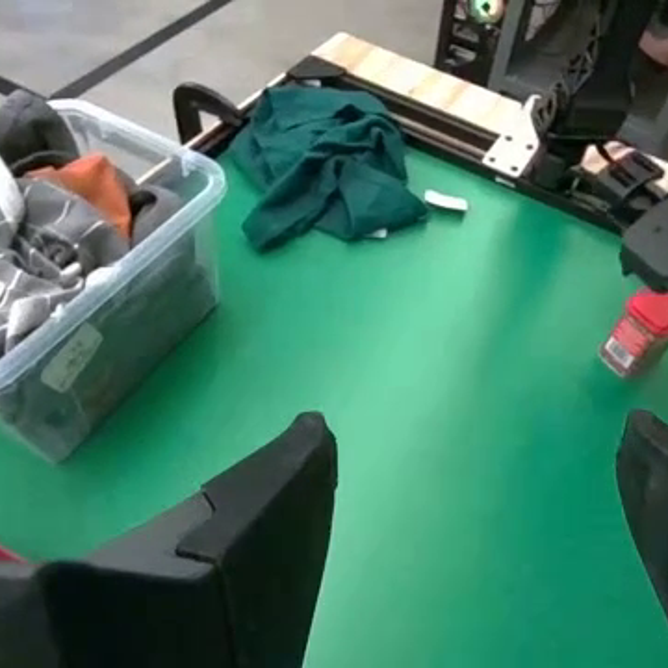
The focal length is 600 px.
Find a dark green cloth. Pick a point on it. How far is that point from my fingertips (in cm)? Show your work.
Where the fingertips would meet: at (475, 444), depth ~ 11.0 cm
Dark green cloth: at (321, 147), depth ~ 68.1 cm
Forward = object depth - fingertip depth = 68.1 - 11.0 = 57.1 cm
Right of the fingertips ~ -12.1 cm
Down from the fingertips ~ -23.7 cm
Total distance = sqrt(forward**2 + right**2 + down**2) = sqrt(57.1**2 + (-12.1)**2 + (-23.7)**2) = 63.0 cm
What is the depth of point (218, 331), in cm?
57.3
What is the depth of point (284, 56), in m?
2.41
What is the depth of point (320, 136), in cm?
69.4
